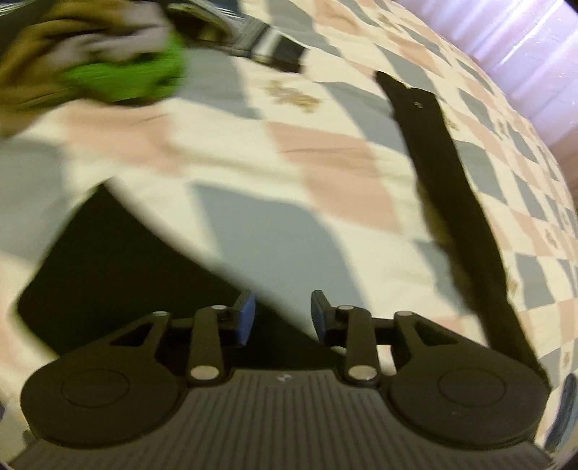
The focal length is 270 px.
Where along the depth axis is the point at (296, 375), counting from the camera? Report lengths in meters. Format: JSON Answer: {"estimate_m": 0.063}
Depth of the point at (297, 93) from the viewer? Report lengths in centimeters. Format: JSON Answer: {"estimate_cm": 35.5}
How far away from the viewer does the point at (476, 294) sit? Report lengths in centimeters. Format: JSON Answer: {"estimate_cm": 32.7}
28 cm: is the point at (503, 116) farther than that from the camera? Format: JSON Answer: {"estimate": true}
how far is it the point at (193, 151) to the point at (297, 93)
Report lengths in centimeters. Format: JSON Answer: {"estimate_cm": 18.8}
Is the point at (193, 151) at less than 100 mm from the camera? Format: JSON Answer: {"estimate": false}
